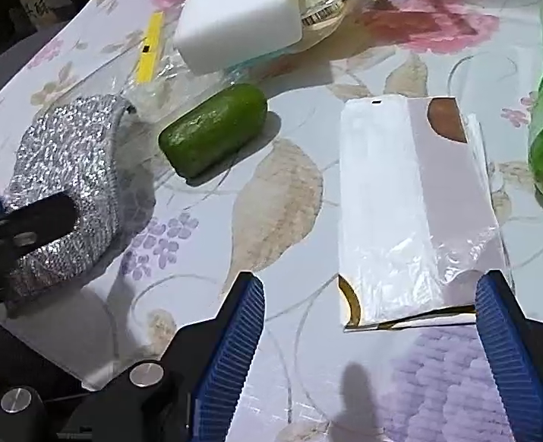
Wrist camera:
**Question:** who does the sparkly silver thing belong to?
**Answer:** can't tell from the photo.

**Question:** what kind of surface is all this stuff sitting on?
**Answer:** it's all on a pale cloth or cover printed with flowers and leaves.

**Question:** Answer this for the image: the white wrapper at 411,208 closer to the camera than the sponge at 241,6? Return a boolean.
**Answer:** True

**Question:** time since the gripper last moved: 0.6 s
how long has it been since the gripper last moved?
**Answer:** 0.6 s

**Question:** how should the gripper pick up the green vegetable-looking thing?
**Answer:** close the fingers gently across its narrow middle so it doesn't get squashed or roll away.

